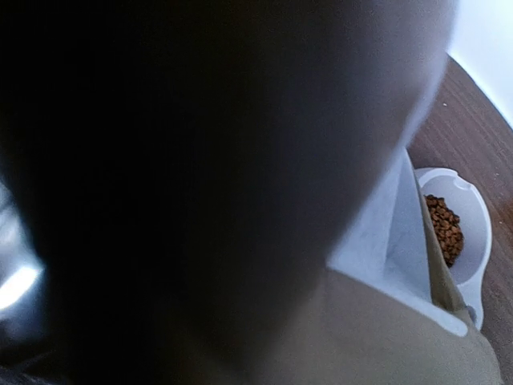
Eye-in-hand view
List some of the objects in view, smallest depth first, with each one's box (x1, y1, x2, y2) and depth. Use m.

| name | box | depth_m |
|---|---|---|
| brown kibble | [426, 195, 464, 267] | 0.263 |
| white pet food bowl | [415, 168, 492, 329] | 0.268 |

